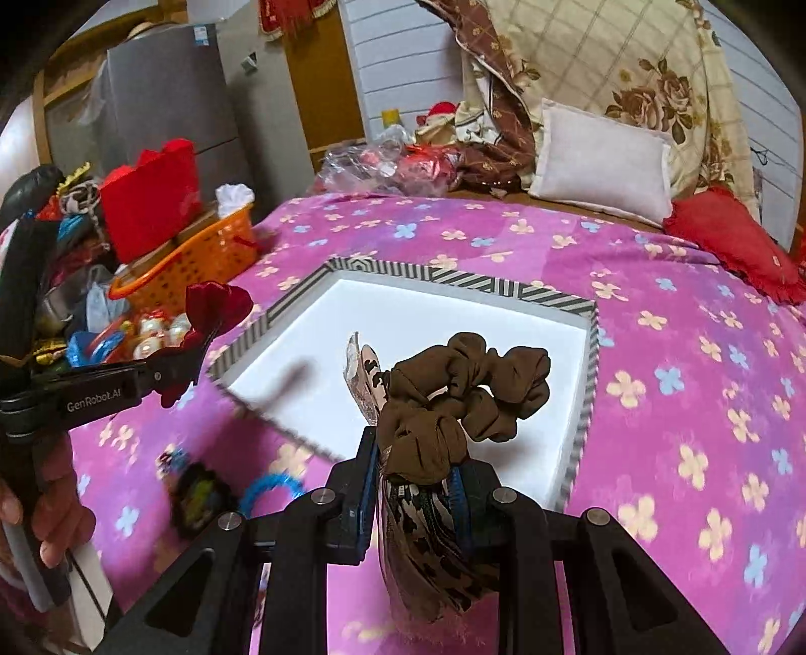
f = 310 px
Q: Relative position in the image: is the orange basket located at [222, 251] right or left of the brown scrunchie?
A: left
Q: Is the brown scrunchie narrower than a width of 2.5 inches? Return a boolean.
A: true
Q: Direction in the image for moving the brown scrunchie to the orange basket located at [222, 251]? Answer up or down.
A: up
Q: The brown scrunchie is fixed. To meet it, should the orange basket located at [222, 251] go farther from the camera or closer to the camera? Reply with one of those two words.
A: closer
